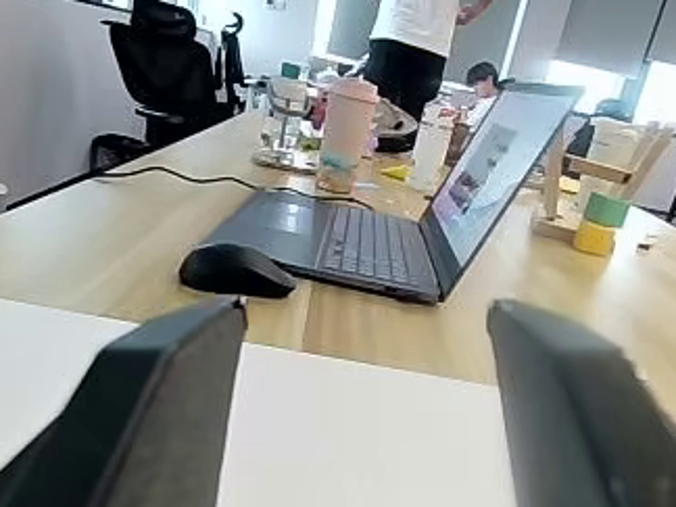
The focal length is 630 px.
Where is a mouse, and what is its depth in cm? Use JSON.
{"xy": [228, 270], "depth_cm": 48.5}
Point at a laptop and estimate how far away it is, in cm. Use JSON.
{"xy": [399, 266], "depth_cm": 61.2}
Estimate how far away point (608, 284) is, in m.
0.751
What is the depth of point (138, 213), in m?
0.610
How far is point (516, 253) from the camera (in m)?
0.816
